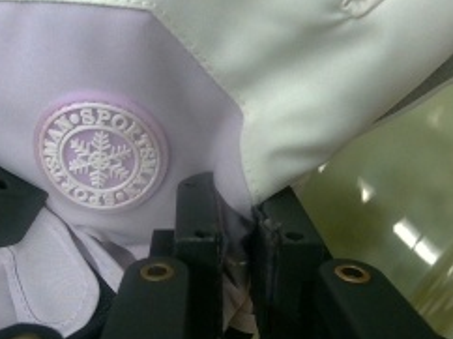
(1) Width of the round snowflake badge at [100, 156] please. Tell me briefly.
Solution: The physical width of the round snowflake badge at [100, 156] comes out to 2.8 cm.
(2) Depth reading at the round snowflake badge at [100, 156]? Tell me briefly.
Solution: Looking through the camera, the round snowflake badge at [100, 156] is about 9.3 cm away.
